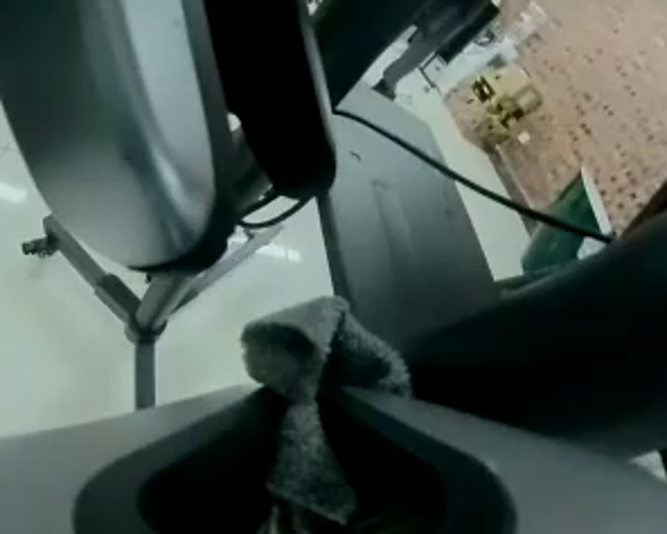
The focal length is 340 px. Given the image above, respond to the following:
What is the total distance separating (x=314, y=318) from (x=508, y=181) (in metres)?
3.482

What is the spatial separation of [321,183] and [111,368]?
2.130 feet

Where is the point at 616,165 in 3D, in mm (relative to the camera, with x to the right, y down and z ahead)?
(2351, -748, 2304)

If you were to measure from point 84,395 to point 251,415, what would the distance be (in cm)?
65.4

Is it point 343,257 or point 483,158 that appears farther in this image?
point 483,158

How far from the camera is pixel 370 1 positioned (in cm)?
15.3

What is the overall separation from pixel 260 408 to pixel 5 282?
0.731m

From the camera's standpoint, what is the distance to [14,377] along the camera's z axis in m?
0.453

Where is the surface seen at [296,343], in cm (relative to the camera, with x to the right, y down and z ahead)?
(-0.9, 1.9, 8.5)

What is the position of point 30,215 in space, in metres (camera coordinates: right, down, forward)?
(-0.639, -0.089, 0.558)

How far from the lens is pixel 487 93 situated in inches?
113.44

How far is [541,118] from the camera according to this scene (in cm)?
274.9

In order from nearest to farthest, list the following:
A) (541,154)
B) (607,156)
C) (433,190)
1. (433,190)
2. (607,156)
3. (541,154)

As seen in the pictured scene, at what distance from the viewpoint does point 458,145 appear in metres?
2.797

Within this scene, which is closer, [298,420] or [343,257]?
[298,420]

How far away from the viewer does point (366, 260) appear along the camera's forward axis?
9.44 inches

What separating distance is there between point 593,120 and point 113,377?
354.9 cm

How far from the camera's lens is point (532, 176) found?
9.387 ft

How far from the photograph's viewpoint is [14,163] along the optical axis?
0.560 metres

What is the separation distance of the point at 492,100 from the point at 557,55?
2.644ft

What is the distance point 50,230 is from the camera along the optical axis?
523mm

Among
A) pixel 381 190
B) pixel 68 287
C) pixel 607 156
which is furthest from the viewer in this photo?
pixel 607 156
